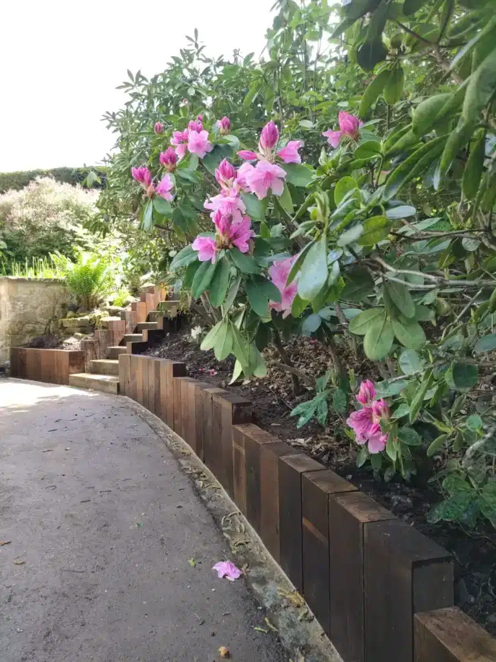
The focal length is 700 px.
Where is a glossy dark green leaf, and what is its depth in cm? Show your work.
Position in the image: (313, 270)
Opposite edges: (305, 300), (323, 235)
Apparent span = sqrt((323 - 305)^2 + (300 - 235)^2) = 67 px
Actual span: about 11.0 cm
Depth = focal length * actual span / apparent span = 700 * 11.0 / 67 = 114.9 cm
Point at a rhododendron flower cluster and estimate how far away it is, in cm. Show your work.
Position in the image: (225, 217)
Opposite edges: (212, 262), (232, 165)
Apparent span = sqrt((232 - 212)^2 + (262 - 165)^2) = 99 px
Actual span: about 21.1 cm
Depth = focal length * actual span / apparent span = 700 * 21.1 / 99 = 149.2 cm
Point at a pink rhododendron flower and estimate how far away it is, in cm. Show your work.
Position in the image: (283, 285)
Opposite edges: (282, 259), (283, 316)
Apparent span = sqrt((283 - 282)^2 + (316 - 259)^2) = 57 px
Actual span: about 12.6 cm
Depth = focal length * actual span / apparent span = 700 * 12.6 / 57 = 154.7 cm
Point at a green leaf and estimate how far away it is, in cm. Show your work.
Position in the image: (474, 169)
Opposite edges: (467, 198), (483, 131)
Apparent span = sqrt((483 - 467)^2 + (198 - 131)^2) = 69 px
Actual span: about 10.2 cm
Depth = focal length * actual span / apparent span = 700 * 10.2 / 69 = 103.5 cm
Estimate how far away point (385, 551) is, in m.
1.49
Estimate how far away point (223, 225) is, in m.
1.47
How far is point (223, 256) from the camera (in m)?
1.49
